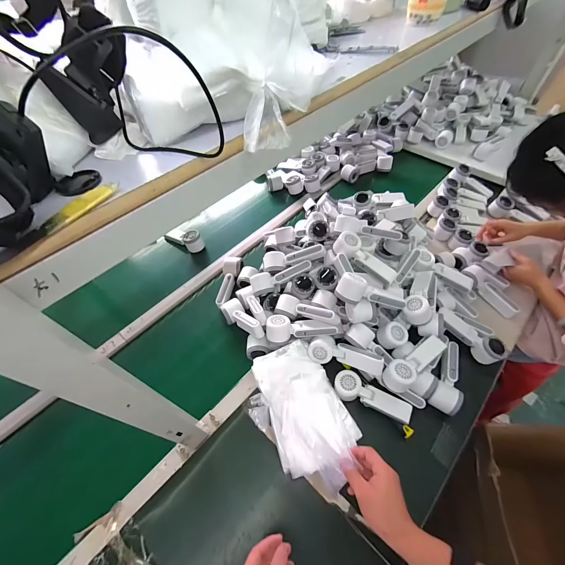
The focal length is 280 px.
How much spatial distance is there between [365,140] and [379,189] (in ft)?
0.789

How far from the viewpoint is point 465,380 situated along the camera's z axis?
0.701 metres

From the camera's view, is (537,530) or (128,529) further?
(537,530)

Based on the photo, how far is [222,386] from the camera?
69.5 cm

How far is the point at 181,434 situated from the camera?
509 millimetres

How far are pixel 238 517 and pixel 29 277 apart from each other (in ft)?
1.823

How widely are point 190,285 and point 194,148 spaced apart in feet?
1.985

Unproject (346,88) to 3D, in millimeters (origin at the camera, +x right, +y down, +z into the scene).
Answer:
(86, -261, 380)

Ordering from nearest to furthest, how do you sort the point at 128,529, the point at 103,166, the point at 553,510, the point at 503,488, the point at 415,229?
the point at 103,166
the point at 128,529
the point at 415,229
the point at 553,510
the point at 503,488

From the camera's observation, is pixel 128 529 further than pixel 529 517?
No

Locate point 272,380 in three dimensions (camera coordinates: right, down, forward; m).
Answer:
(-0.022, 0.214, 0.618)

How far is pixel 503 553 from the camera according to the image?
61.7 centimetres

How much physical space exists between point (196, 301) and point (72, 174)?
58.4cm

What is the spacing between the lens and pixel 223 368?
0.720 m

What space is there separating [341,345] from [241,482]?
34.5 cm

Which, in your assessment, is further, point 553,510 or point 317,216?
point 553,510

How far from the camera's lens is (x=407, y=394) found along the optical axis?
625 millimetres

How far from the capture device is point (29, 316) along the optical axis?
232mm

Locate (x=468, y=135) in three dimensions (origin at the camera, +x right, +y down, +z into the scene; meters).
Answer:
(0.791, -0.626, 1.204)

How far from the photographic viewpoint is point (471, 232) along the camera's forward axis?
89.3 centimetres

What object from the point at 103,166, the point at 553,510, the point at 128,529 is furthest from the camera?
the point at 553,510

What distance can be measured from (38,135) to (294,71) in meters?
0.224

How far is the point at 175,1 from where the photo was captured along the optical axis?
26.8cm
